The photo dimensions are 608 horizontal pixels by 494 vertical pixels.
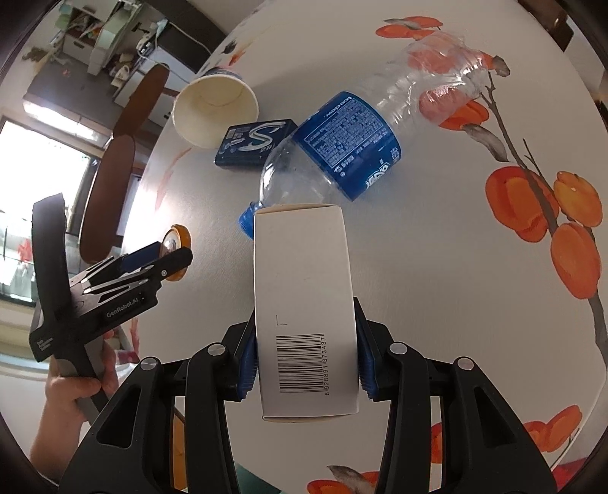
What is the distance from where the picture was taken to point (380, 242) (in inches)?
6.34

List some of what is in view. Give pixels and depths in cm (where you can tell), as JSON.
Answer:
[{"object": "white box", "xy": [304, 304], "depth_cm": 9.3}, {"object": "plastic bottle", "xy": [342, 152]}]

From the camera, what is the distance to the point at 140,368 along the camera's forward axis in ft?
0.20

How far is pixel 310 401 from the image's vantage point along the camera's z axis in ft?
0.27

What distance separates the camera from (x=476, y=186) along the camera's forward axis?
5.30 inches

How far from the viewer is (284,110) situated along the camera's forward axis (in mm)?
234

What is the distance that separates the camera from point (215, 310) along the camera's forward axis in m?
0.22

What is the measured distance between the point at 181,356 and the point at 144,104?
1.02 metres

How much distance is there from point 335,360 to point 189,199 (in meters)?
0.28

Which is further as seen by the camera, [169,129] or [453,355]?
[169,129]

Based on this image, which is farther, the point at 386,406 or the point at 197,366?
the point at 386,406

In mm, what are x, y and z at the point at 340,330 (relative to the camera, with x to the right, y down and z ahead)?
(13, 33, 90)

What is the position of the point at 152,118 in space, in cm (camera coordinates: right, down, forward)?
(-123.1, -101.8, 132.0)

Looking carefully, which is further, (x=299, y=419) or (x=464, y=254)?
(x=464, y=254)

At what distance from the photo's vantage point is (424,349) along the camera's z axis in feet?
0.44

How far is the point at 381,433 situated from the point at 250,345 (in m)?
0.14

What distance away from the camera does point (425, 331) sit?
5.36 inches

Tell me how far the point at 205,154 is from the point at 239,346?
290 millimetres
